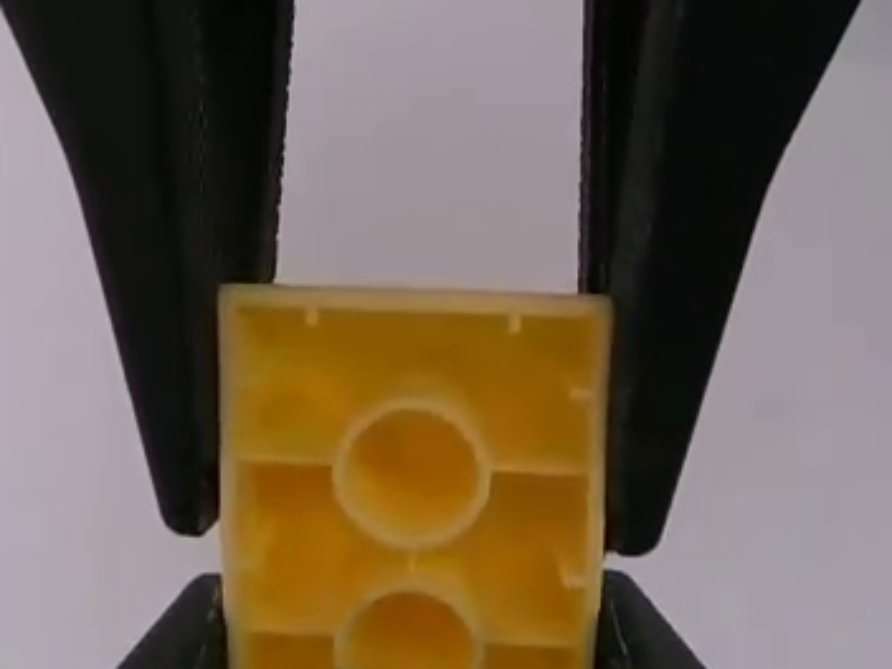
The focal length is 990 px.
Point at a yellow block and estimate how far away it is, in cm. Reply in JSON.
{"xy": [409, 434], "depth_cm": 8.2}
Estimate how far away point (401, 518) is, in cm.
8.3
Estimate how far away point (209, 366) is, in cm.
8.1
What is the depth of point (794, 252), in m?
0.345
